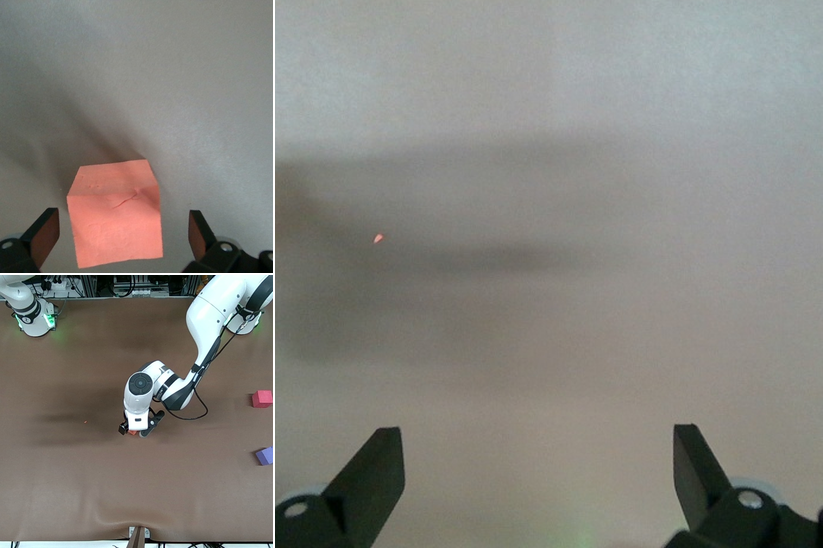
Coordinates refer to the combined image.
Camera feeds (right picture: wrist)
(1) Looking at the image, how far left or right of the fingertips is the crumb at pixel [378, 238]? Tell me briefly.
Solution: Best guess: 20.3 centimeters to the left.
(2) Find how much the crumb at pixel [378, 238] is above or below the end effector axis, per the wrist camera. Tell me briefly.
Solution: About 4.7 centimeters up.
(3) how far do I still have to push forward to be even with the crumb at pixel [378, 238]
Tell me briefly.
Solution: 37.0 centimeters from the fingertips.
